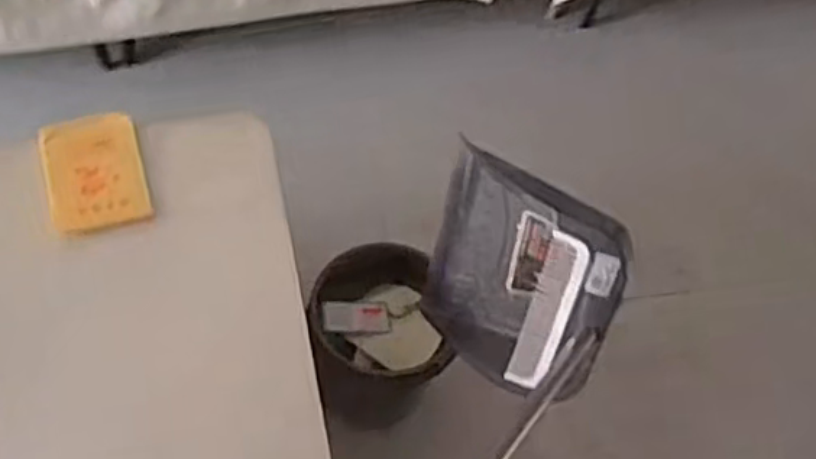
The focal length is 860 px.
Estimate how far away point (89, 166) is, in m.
1.23
